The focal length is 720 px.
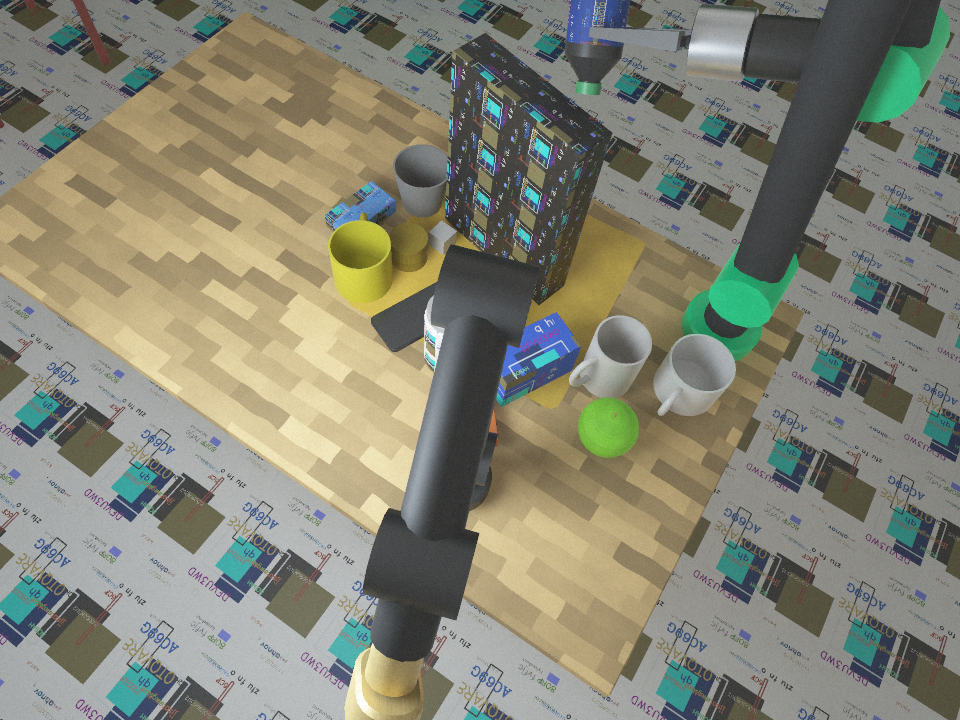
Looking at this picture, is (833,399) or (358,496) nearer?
(358,496)

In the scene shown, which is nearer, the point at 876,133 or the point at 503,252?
the point at 503,252

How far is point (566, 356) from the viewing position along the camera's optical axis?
3.233ft

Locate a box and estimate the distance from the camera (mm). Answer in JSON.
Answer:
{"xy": [361, 203], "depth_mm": 1130}

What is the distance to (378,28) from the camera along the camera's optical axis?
2.459 meters

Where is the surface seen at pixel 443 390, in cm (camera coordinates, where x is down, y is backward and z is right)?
(2.2, -52.4, -2.7)

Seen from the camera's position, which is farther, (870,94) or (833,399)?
(833,399)

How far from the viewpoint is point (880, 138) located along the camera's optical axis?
2387 millimetres

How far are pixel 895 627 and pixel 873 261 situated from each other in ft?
3.465

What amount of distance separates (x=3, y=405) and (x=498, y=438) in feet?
4.620

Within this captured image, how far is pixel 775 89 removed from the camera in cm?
246.1

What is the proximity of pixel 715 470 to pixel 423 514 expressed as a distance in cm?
61.0

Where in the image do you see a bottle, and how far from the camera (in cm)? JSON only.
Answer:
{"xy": [590, 49], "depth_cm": 81.8}

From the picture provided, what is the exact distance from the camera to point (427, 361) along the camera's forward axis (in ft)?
3.339

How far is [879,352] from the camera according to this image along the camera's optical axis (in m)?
1.993

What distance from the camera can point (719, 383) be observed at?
40.61 inches

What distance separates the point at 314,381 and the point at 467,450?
1.787ft

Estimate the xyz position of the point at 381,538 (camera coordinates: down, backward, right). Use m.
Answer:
(0.125, -0.504, -0.069)

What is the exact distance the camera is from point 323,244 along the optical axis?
1.124m
